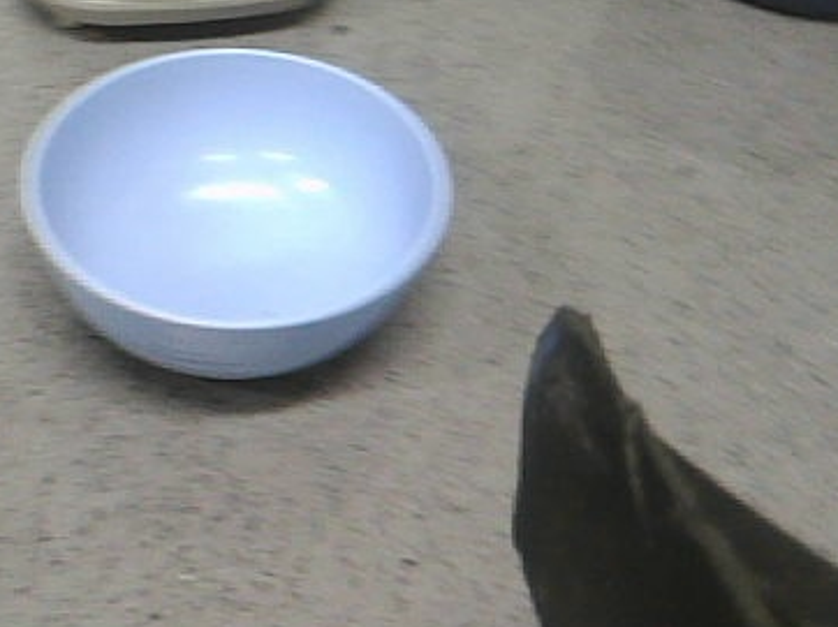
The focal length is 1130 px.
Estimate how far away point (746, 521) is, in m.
0.085
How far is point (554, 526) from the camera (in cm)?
10.7
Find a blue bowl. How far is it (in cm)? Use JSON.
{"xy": [234, 207], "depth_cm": 41.1}
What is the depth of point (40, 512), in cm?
33.0
